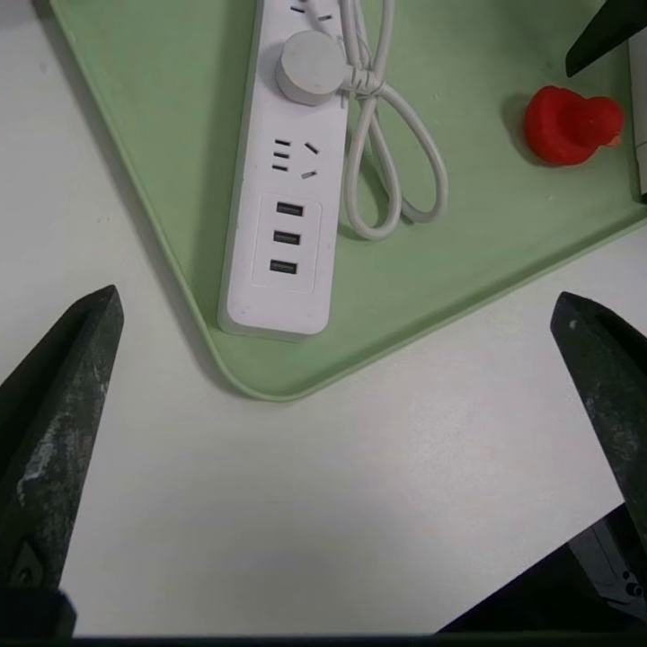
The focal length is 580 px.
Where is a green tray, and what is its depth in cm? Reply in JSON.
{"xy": [159, 48], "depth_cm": 29.6}
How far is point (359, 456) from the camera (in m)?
0.30
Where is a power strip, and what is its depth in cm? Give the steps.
Position in the image: (290, 151)
Edge pixels: (238, 161), (341, 173)
Apparent size = √((341 - 238)² + (173 - 161)²) = 104 px
Actual size ≈ 5.0 cm
Distance from the camera = focal length × actual size / apparent size = 580 × 5.0 / 104 = 27.9 cm
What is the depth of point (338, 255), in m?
0.31
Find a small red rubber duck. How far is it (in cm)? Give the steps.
Position in the image: (574, 124)
Edge pixels: (525, 119), (619, 139)
Apparent size = √((619 - 525)² + (139 - 119)²) = 96 px
Actual size ≈ 5.1 cm
Distance from the camera = focal length × actual size / apparent size = 580 × 5.1 / 96 = 30.8 cm
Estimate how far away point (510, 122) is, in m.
0.35
